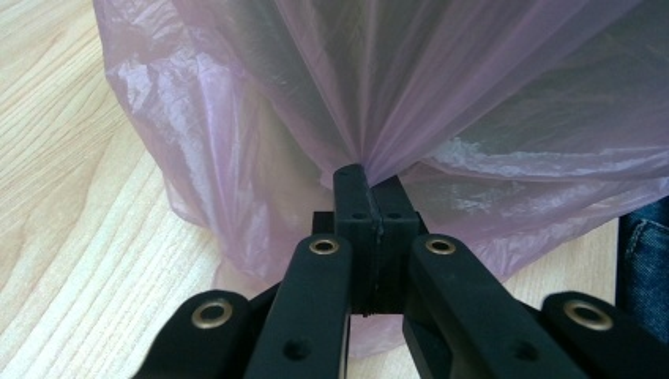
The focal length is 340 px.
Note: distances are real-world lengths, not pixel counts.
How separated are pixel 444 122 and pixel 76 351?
16.2 cm

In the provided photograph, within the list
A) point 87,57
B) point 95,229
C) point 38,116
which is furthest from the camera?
point 87,57

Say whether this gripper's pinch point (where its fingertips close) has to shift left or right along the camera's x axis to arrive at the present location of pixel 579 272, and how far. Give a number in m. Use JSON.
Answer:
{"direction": "right", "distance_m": 0.103}

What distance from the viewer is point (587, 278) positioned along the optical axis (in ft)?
0.51

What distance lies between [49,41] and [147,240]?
6.88 inches

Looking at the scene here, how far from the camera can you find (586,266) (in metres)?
0.16

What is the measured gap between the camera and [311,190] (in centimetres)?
15.6

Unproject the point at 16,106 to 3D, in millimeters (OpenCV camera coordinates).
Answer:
(-184, -48, 197)

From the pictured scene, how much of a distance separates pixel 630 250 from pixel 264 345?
8.80 inches

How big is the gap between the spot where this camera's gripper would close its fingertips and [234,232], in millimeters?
72

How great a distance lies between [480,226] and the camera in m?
0.15

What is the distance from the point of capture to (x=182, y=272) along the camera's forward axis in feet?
0.50

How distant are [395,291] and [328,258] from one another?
25mm

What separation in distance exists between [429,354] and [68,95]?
0.24 m

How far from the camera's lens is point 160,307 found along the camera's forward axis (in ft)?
0.47

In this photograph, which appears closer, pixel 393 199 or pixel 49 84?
pixel 393 199

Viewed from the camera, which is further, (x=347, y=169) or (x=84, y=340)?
(x=84, y=340)

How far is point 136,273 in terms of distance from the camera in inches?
5.91

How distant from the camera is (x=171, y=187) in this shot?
16.4 cm

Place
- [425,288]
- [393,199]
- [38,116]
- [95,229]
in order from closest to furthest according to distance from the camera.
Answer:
[425,288], [393,199], [95,229], [38,116]

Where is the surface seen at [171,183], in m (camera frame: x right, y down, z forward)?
(-0.078, -0.003, 0.164)

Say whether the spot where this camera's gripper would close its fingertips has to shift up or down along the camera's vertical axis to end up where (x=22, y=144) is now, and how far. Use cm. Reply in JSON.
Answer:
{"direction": "up", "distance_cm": 2.6}

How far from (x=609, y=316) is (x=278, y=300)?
0.186 feet

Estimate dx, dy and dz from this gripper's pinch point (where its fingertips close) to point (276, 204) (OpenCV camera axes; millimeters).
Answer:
(-36, 5, 46)

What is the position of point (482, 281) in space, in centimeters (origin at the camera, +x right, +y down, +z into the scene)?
(2.8, 1.7, 6.4)

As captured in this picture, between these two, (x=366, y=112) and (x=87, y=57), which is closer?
(x=366, y=112)

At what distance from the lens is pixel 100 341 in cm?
13.6
